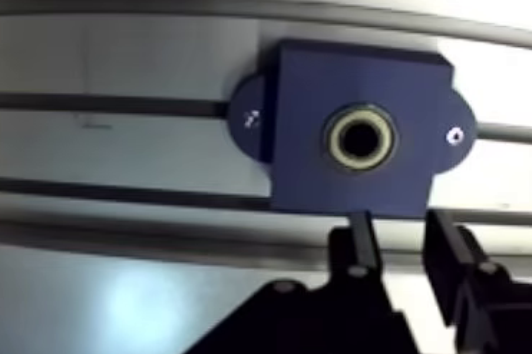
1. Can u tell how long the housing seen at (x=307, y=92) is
11.8 centimeters
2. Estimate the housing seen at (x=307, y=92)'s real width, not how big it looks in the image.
7.9 centimeters
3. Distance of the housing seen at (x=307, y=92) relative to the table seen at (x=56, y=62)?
12.4 centimeters
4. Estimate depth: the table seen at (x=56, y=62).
24.5 centimeters
